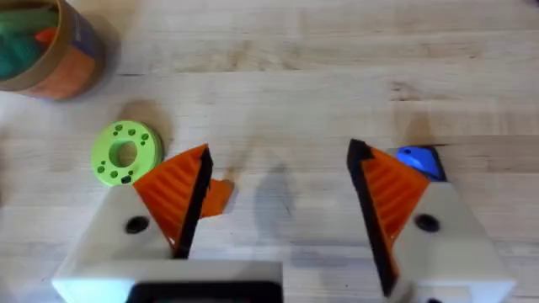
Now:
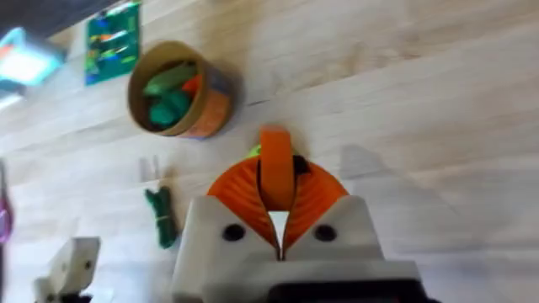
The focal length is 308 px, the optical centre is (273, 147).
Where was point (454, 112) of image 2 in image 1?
[310, 126]
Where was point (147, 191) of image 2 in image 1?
out of view
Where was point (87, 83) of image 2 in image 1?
out of view
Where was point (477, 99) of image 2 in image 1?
[331, 119]
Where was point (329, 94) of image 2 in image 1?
[207, 84]
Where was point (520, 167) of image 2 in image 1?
[349, 183]
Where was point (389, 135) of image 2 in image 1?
[252, 135]
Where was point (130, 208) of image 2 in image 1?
out of view
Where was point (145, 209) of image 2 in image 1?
out of view
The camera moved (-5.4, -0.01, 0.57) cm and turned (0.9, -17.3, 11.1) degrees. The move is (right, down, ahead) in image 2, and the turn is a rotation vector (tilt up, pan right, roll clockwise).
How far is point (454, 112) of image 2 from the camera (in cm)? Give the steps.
In image 1: (310, 126)
Lens distortion: small
Corrected for the turn = (310, 126) rotated by (-0.9, 17.3, -11.1) degrees = (405, 112)
Shift in x = 405 - 454 = -49 px
Pixels from centre = 405 - 273 = 132 px
Depth = (focal length * move right - pixels from centre * move ahead) / shift = (308 * (-5.4) - 132 * 0.57) / (-49) = (-1663.2 - 75.24) / (-49) = -1738.44 / (-49) = 35.5 cm
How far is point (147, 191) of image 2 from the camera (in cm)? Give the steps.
In image 1: out of view, so can't triangulate
Depth ~ 49.9 cm
